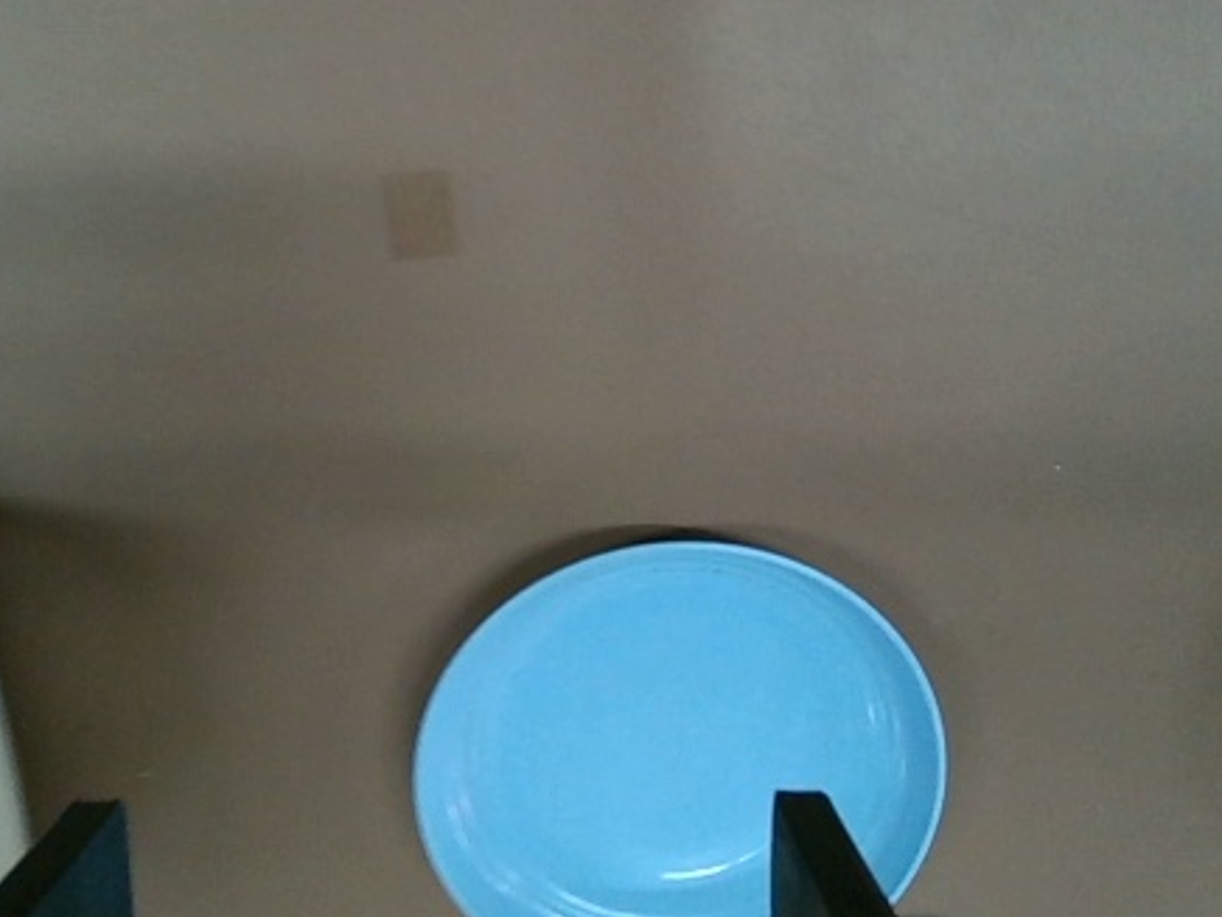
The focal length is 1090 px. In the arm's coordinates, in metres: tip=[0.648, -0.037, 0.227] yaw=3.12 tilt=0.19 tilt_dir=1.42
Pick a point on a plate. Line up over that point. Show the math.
Plate: pixel (615, 733)
Going straight down, the gripper lands at: (513, 402)
Error right in the picture ≈ 0.036 m
Error up in the picture ≈ -0.131 m
Picture right, in the arm's axes = (cos(yaw), sin(yaw)) = (cos(3.12), sin(3.12)) = (-1.000, 0.022)
Picture up, in the arm's axes = (-sin(yaw), cos(yaw)) = (-0.022, -1.000)
Move = error right * picture right + error up * picture up = 0.036 * (-1.000, 0.022) + (-0.131) * (-0.022, -1.000) = (-0.033, 0.132) m
Goal = tip + move = (0.648, -0.037) + (-0.033, 0.132) = (0.615, 0.095) m
Distance to move = sqrt((-0.033)^2 + 0.132^2) = 0.136 m
Lined up already (within 0.02 m)? 0.136 >= 0.02, so no
